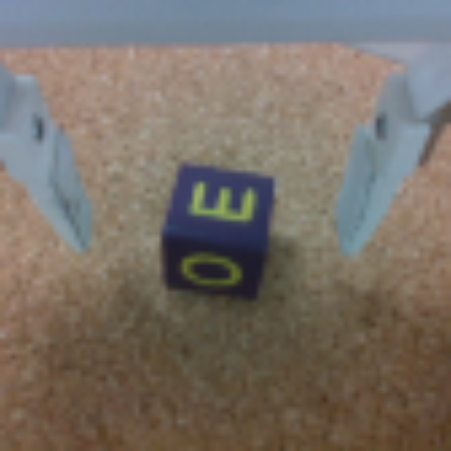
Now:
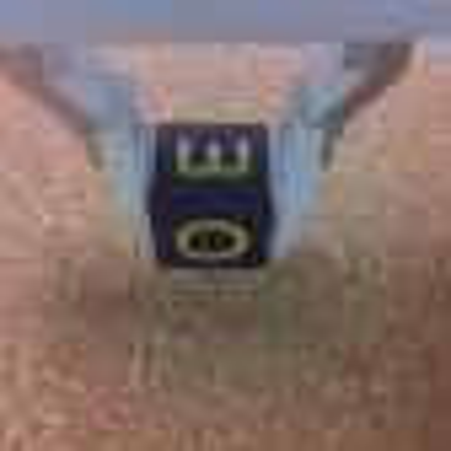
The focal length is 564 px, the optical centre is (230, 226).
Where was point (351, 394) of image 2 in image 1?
[308, 429]
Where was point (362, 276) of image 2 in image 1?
[378, 320]
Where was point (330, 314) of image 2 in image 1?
[326, 345]
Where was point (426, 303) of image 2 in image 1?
[431, 372]
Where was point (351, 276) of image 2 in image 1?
[366, 317]
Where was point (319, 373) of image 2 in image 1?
[287, 397]
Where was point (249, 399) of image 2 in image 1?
[211, 394]
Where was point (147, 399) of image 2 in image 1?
[125, 358]
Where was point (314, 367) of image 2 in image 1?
[285, 390]
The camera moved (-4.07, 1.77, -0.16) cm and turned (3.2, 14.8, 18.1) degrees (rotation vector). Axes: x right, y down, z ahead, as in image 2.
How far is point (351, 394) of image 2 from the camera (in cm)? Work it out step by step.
Match in image 1: (308, 429)
Lens distortion: small
Corrected for the turn = (308, 429) rotated by (-3.2, -14.8, -18.1) degrees = (229, 449)
Parallax in x = 229 - 351 = -122 px
Pixels from centre = 229 - 230 = -1 px
Depth = (focal length · move right - pixels from centre · move ahead) / parallax = (564 · (-4.07) - (-1) · (-0.16)) / (-122) = (-2295.48 - 0.16) / (-122) = -2295.64 / (-122) = 18.8 cm
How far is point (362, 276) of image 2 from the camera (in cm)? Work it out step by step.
Match in image 1: (378, 320)
Lens distortion: small
Corrected for the turn = (378, 320) rotated by (-3.2, -14.8, -18.1) degrees = (258, 321)
Parallax in x = 258 - 362 = -104 px
Pixels from centre = 258 - 230 = 28 px
Depth = (focal length · move right - pixels from centre · move ahead) / parallax = (564 · (-4.07) - 28 · (-0.16)) / (-104) = (-2295.48 - (-4.48)) / (-104) = -2291 / (-104) = 22.0 cm
